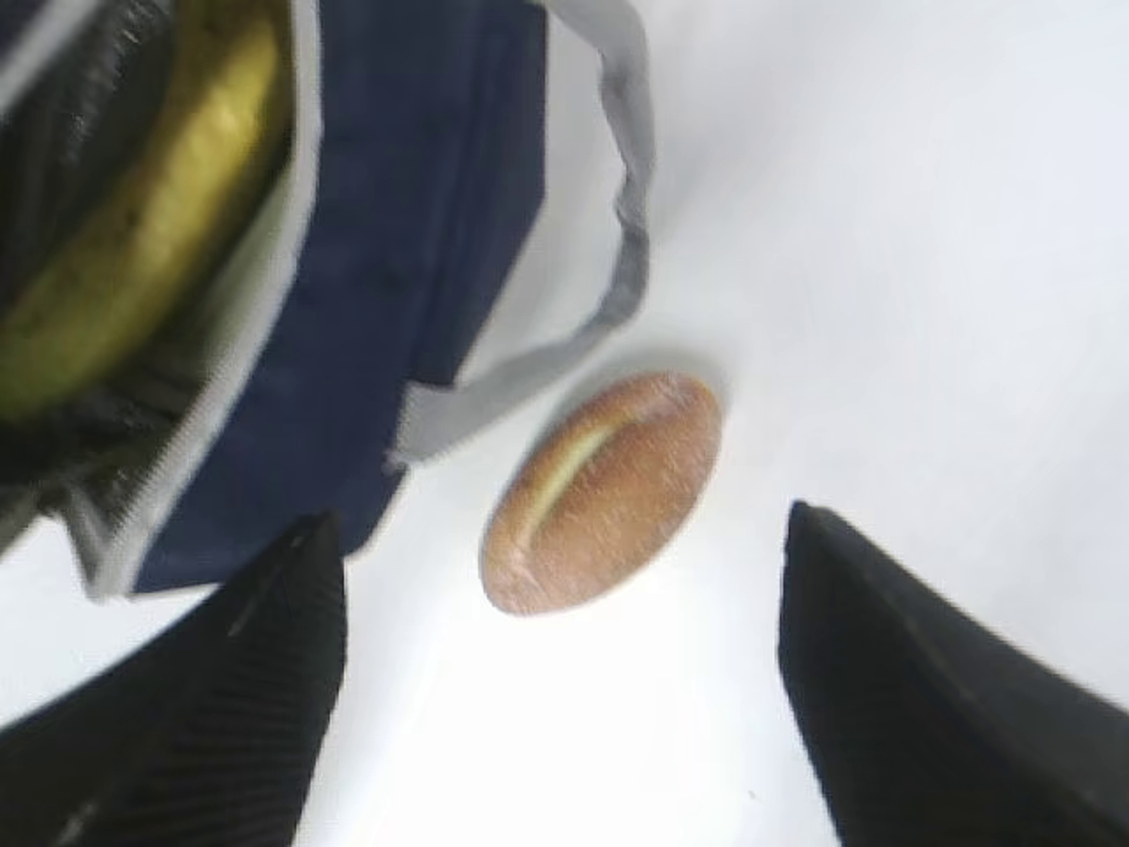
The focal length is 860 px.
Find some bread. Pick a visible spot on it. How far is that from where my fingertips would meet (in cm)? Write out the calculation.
Where the fingertips would meet: at (560, 572), depth ≈ 12.1 cm
Bread: at (607, 477), depth ≈ 30.6 cm
Ahead = object depth − fingertip depth = 30.6 − 12.1 = 18.5 cm
Right of the fingertips ≈ 1.5 cm
Down from the fingertips ≈ 0.5 cm
Straight-line distance = √(ahead² + right² + down²) = √(18.5² + 1.5² + 0.5²) = 18.6 cm
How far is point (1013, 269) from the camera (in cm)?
37.2
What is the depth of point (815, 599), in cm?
10.5
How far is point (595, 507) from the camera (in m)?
0.30
